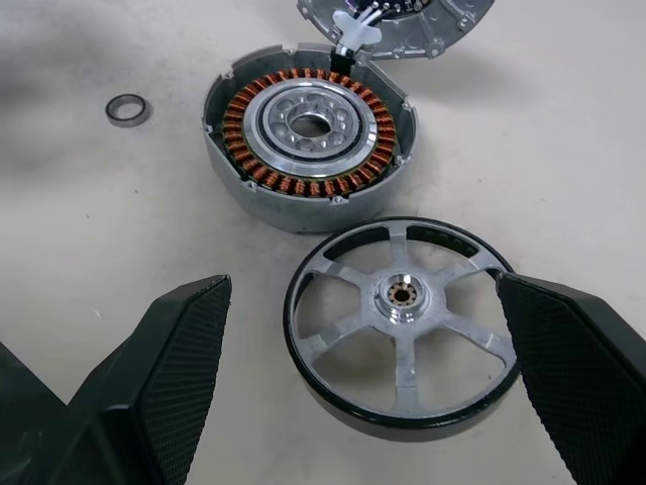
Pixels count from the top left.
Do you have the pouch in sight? No.
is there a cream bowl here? No.
Give a pixel on any rotor, and its distance along the optical axis in cm. (Use "missing" if it's out of view.) (402, 323), 13 cm
